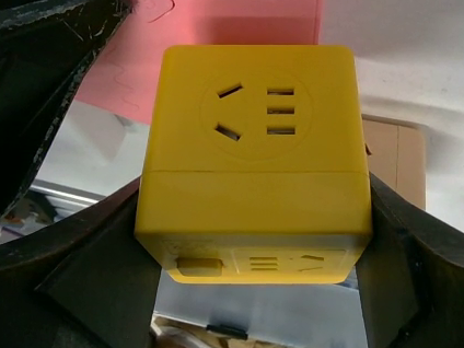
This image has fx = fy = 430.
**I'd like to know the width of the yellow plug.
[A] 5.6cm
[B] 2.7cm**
A

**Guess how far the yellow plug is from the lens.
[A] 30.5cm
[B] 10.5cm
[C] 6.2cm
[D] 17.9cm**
B

